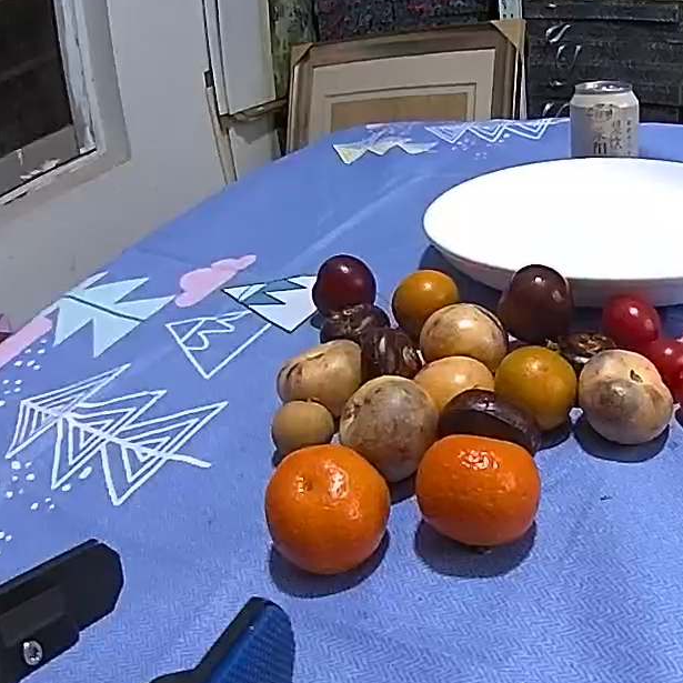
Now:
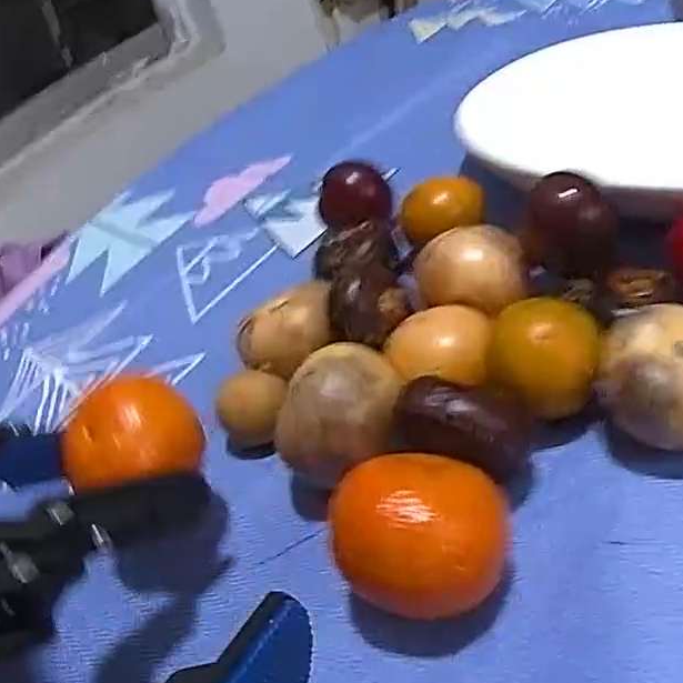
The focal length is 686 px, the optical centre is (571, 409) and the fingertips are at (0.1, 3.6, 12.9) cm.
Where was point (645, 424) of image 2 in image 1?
[613, 426]
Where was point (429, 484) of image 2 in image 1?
[491, 449]
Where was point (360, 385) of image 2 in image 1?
[418, 399]
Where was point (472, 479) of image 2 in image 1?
[516, 449]
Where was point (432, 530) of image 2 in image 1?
[503, 473]
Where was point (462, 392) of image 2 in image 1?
[495, 401]
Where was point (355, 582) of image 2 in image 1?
[440, 519]
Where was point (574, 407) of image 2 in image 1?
[560, 420]
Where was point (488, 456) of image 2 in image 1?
[522, 439]
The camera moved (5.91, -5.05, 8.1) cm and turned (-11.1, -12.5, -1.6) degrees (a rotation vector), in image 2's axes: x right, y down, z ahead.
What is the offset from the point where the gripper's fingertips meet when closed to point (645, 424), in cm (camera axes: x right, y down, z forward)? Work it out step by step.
Match in image 1: (613, 426)
Lens distortion: small
Without the rotation = (613, 426) rotated by (11.1, 12.5, 1.6) degrees = (771, 293)
Shift in y = 293 − 424 = -131 px
Pixels from centre = 293 − 409 = -116 px
Depth = (focal length × move down − pixels from centre × move ahead) / shift = (686 × (-5.05) − (-116) × 8.1) / (-131) = (-3464.3 − (-939.6)) / (-131) = -2524.7 / (-131) = 19.3 cm
Right of the camera = (x − centre x) × depth / focal length = (645 − 571) × 19.3 / 686 = 2.1 cm
Down from the camera = (y − centre y) × depth / focal length = (424 − 409) × 19.3 / 686 = 0.4 cm
Offset = (right, down, depth) − fingertips = (2.1, 0.4, 19.3) − (0.1, 3.6, 12.9) = (2.0, -3.2, 6.4) cm
Between the fingers? no
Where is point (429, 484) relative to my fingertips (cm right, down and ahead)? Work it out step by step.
Match in image 1: (491, 449)
Lens distortion: small
Without the rotation = (491, 449) rotated by (11.1, 12.5, 1.6) degrees = (642, 315)
Shift in x = 642 − 429 = 213 px
Pixels from centre = 642 − 571 = 71 px
Depth = (focal length × move right − pixels from centre × move ahead) / shift = (686 × 5.91 − 71 × 8.1) / 213 = (4054.26 − 575.1) / 213 = 3479.16 / 213 = 16.3 cm
Right of the camera = (x − centre x) × depth / focal length = (429 − 571) × 16.3 / 686 = -3.4 cm
Down from the camera = (y − centre y) × depth / focal length = (484 − 409) × 16.3 / 686 = 1.8 cm
Offset = (right, down, depth) − fingertips = (-3.4, 1.8, 16.3) − (0.1, 3.6, 12.9) = (-3.5, -1.8, 3.4) cm
Between the fingers? no
